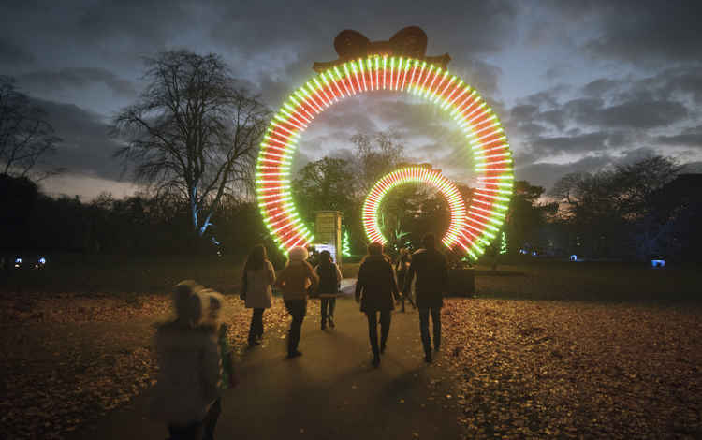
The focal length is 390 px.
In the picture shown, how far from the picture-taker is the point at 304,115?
9.28m

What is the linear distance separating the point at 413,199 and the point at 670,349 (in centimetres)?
4437

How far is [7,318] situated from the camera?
9.98m

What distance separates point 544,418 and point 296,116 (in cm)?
765

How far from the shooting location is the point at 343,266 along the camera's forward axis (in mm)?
31219

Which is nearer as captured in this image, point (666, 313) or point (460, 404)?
point (460, 404)

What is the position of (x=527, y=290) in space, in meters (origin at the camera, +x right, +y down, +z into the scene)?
(7.58, 3.04, 16.55)

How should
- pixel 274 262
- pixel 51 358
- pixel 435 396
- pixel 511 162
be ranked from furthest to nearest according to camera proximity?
pixel 274 262
pixel 511 162
pixel 51 358
pixel 435 396

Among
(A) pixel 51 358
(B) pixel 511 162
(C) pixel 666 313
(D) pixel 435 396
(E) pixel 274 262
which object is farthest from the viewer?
(E) pixel 274 262

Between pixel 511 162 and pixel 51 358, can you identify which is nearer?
pixel 51 358

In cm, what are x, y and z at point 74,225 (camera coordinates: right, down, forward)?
(-2741, 51, 3816)

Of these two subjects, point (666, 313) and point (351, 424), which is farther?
point (666, 313)

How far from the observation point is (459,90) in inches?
340

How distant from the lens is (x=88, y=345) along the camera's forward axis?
24.1ft

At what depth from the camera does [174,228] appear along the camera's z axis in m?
39.6

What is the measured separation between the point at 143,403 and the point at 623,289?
19630 mm

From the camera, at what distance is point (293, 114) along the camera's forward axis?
923 cm

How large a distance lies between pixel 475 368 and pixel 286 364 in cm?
292

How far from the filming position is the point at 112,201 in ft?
158

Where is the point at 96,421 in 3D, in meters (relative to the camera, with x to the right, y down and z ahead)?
(-2.77, 2.20, 4.20)

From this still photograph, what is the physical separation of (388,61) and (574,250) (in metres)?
75.1

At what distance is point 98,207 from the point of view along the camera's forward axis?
45.3 metres

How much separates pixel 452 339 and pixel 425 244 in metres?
2.40
